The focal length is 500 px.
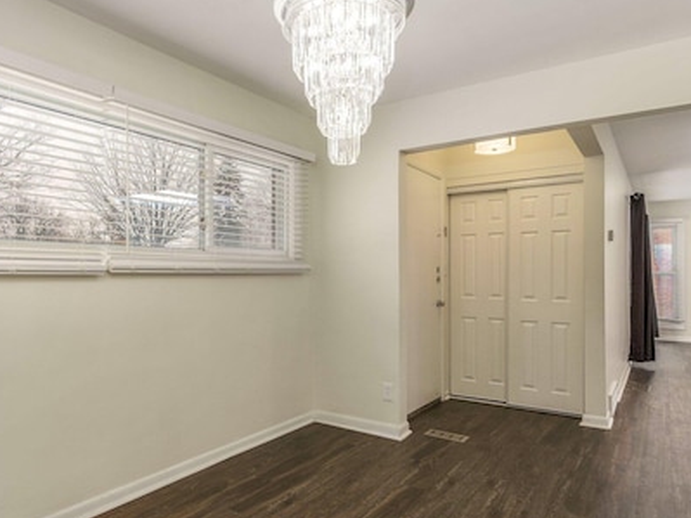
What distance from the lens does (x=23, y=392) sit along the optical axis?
200 centimetres

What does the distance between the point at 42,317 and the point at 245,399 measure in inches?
59.5

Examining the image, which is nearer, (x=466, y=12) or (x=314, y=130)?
(x=466, y=12)

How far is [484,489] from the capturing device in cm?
287

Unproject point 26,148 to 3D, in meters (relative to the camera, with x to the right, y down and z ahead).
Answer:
(-1.40, -0.49, 2.05)

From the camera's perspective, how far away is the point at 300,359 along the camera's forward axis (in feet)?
12.4

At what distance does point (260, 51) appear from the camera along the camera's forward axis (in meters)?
2.77

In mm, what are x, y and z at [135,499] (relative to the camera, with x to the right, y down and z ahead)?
(-1096, 1257, 2456)

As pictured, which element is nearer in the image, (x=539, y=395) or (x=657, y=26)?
(x=657, y=26)

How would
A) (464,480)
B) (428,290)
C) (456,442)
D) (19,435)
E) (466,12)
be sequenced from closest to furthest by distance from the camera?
(19,435), (466,12), (464,480), (456,442), (428,290)

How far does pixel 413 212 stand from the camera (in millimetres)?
4167

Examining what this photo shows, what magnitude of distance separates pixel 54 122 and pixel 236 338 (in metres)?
1.65

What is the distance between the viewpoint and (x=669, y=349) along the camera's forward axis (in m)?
8.63

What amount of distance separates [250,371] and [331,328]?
32.9 inches

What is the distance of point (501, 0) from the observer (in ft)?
7.83

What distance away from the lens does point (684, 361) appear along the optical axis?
749cm

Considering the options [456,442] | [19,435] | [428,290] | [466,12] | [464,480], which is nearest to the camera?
[19,435]

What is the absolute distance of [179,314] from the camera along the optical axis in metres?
2.78

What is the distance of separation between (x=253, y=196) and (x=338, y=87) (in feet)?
6.79

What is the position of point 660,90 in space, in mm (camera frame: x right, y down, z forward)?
(1620, -873, 2899)

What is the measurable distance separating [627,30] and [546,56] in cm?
39

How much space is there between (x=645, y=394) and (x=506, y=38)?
13.9 ft
